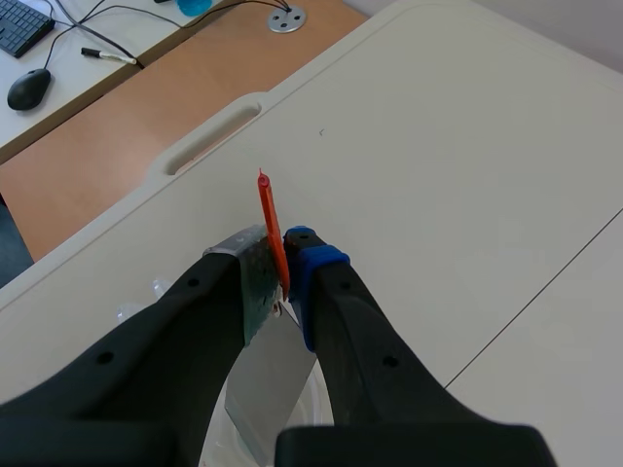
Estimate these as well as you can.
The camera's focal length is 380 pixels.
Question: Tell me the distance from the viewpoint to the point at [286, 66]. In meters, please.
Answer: 0.673 meters

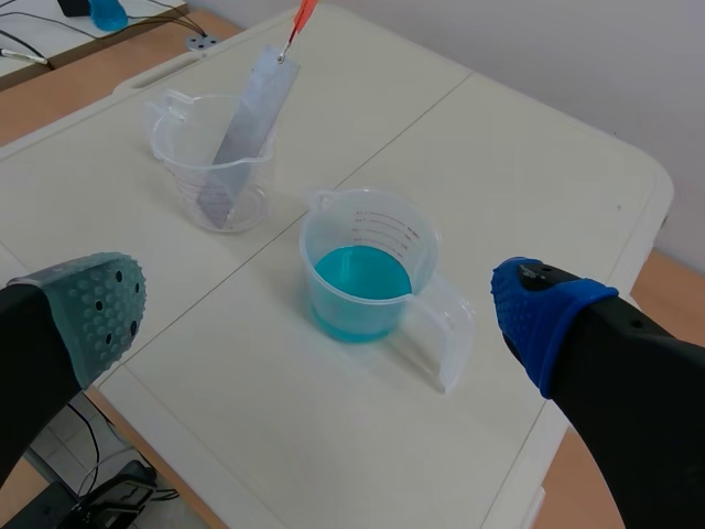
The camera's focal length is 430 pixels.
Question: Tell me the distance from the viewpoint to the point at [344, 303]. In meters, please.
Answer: 0.274 meters

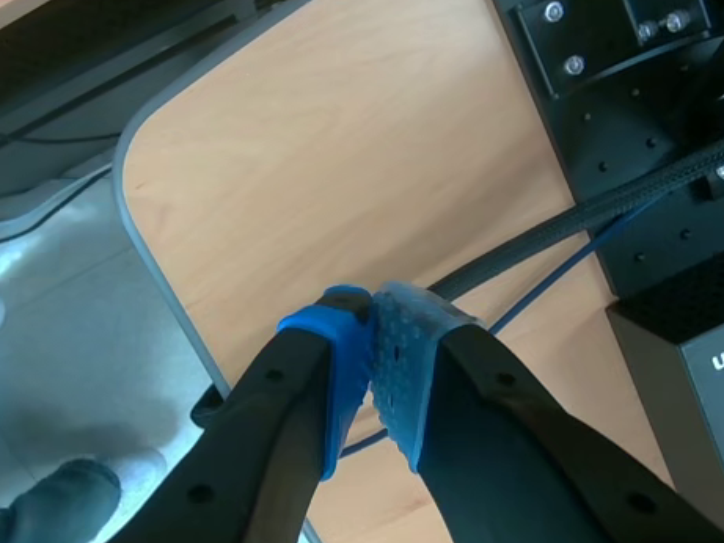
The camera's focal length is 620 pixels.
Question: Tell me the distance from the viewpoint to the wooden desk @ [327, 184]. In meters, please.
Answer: 0.361 meters

